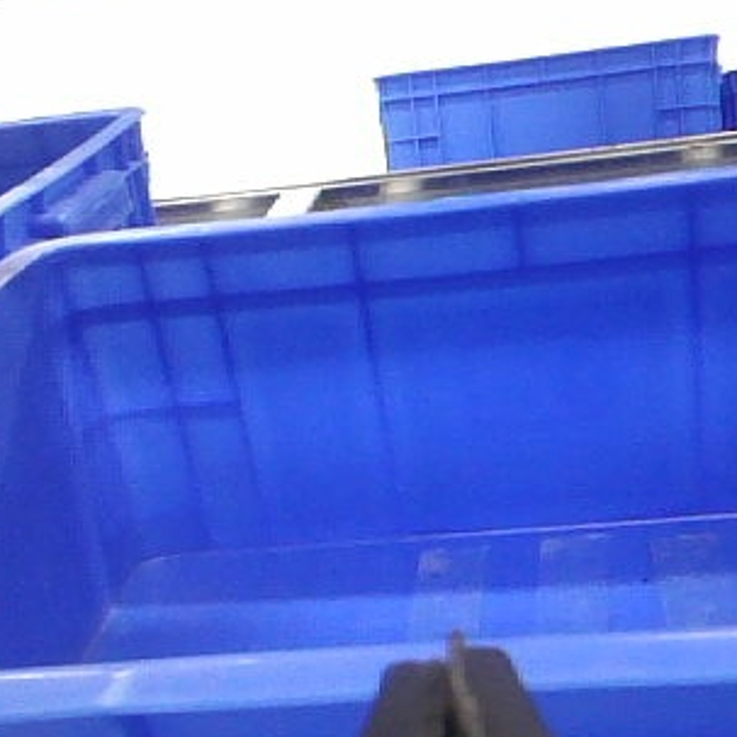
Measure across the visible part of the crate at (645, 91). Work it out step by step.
Actual size ≈ 39.5 cm
Edges: (382, 125), (717, 83)
Size in pixels = sqrt((717 - 382)^2 + (125 - 83)^2) = 338 px
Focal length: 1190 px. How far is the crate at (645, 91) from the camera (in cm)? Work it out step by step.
Distance = focal length * actual size / size in pixels = 1190 * 39.5 / 338 = 139.1 cm
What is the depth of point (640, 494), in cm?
52.6
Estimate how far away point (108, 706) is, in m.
0.218
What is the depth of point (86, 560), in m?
0.515
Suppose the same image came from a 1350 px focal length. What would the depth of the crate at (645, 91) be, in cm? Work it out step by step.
Distance = focal length * actual size / size in pixels = 1350 * 39.5 / 338 = 157.8 cm
